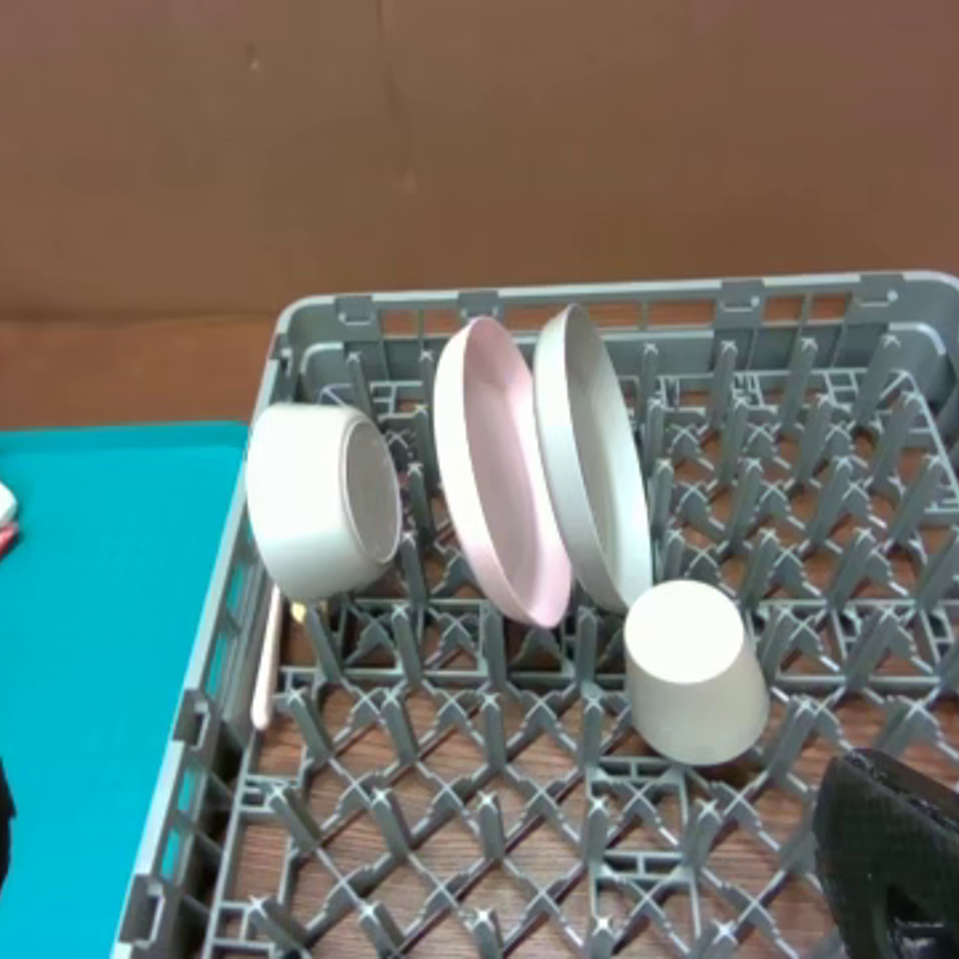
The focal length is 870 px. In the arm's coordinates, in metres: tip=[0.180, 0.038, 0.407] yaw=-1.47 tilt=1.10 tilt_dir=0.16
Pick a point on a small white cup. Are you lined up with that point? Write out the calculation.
Small white cup: pixel (320, 467)
Going straight down, the gripper lands: below the picture
Error right in the picture ≈ -0.079 m
Error up in the picture ≈ 0.250 m
Picture right, in the arm's axes = (cos(yaw), sin(yaw)) = (cos(-1.47), sin(-1.47)) = (0.101, -0.995)
Picture up, in the arm's axes = (-sin(yaw), cos(yaw)) = (0.995, 0.101)
Move = error right × picture right + error up × picture up = -0.079 × (0.101, -0.995) + 0.250 × (0.995, 0.101) = (0.241, 0.104) m
Target = tip + move = (0.180, 0.038) + (0.241, 0.104) = (0.421, 0.142) m
Length of the move = √(0.241² + 0.104²) = 0.262 m
Lined up (within 0.02 m)? 0.262 ≥ 0.02, so no
